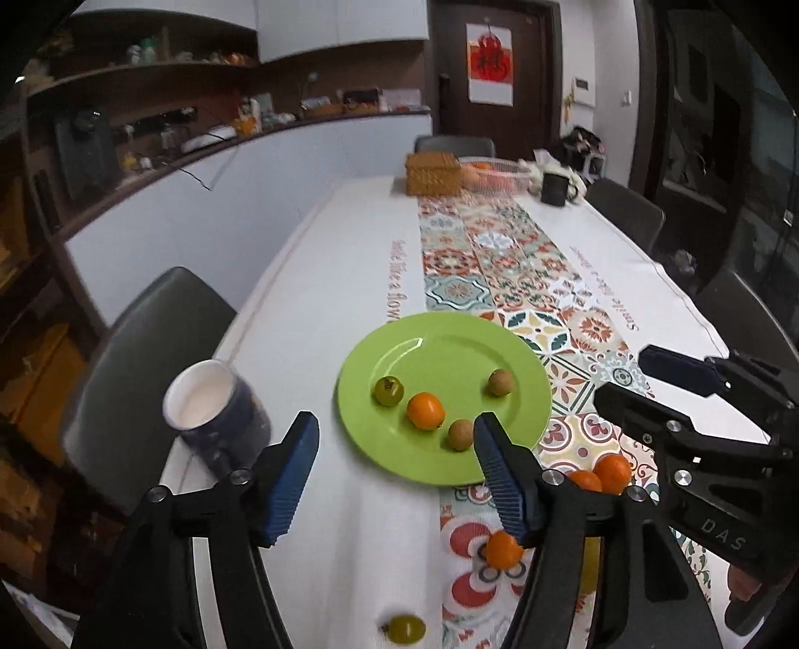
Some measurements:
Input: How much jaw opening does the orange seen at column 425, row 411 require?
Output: 0.032 m.
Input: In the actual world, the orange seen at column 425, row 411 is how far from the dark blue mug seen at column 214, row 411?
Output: 0.184 m.
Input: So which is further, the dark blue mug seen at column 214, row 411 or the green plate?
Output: The green plate.
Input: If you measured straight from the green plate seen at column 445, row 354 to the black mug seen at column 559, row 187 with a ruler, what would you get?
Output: 0.733 m.
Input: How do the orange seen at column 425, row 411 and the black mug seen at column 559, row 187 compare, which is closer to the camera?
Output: The orange.
